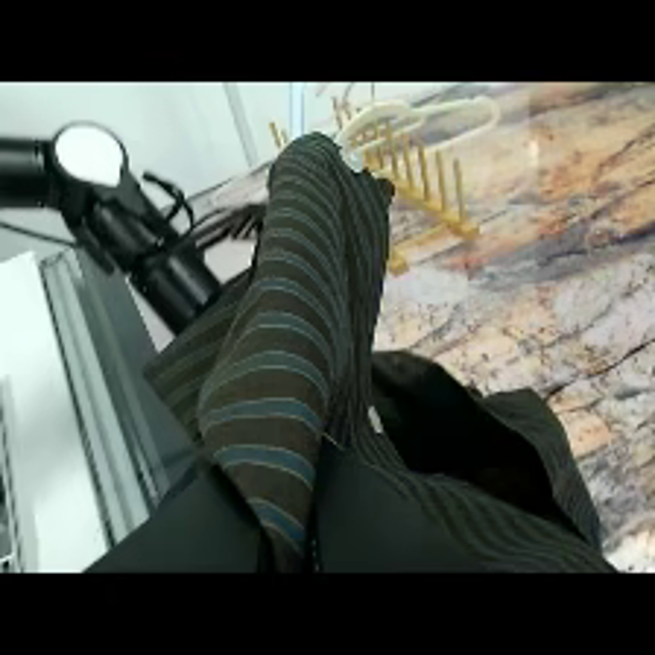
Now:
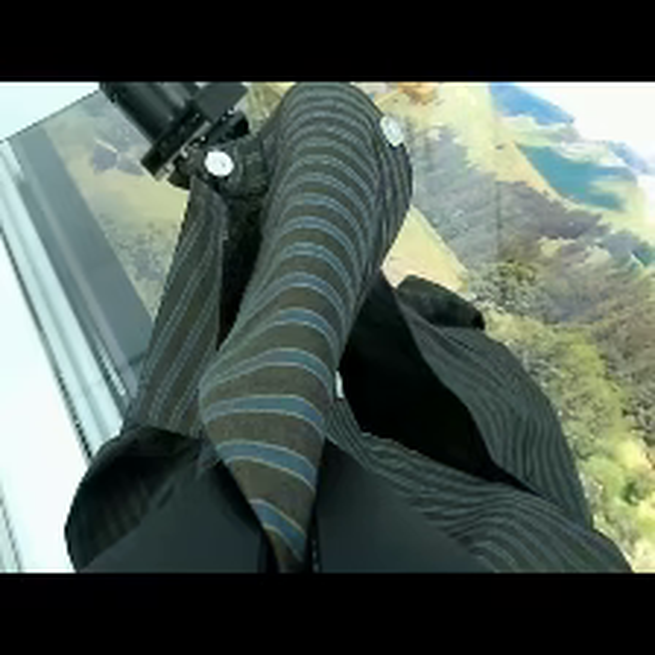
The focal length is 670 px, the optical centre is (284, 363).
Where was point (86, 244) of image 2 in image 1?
[133, 345]
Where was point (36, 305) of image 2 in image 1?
[80, 400]
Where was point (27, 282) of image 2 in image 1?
[74, 377]
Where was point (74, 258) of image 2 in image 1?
[121, 358]
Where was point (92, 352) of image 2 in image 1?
[127, 449]
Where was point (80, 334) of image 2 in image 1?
[118, 431]
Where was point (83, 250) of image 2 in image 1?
[130, 350]
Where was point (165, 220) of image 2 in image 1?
hidden
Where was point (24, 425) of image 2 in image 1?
[54, 517]
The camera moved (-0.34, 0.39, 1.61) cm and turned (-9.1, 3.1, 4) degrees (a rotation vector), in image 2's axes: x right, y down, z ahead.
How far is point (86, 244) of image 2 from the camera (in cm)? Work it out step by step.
Same point in image 1: (133, 345)
Lens distortion: small
Corrected for the turn = (133, 345) rotated by (9.1, -3.1, -4) degrees = (87, 248)
Parallax in y = 248 - 244 = 4 px, too small to triangulate
Estimated depth ≈ 78.6 cm
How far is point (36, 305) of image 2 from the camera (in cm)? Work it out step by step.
Same point in image 1: (80, 400)
Lens distortion: small
Corrected for the turn = (80, 400) rotated by (9.1, -3.1, -4) degrees = (39, 309)
Parallax in y = 309 - 305 = 4 px, too small to triangulate
Estimated depth ≈ 73.9 cm
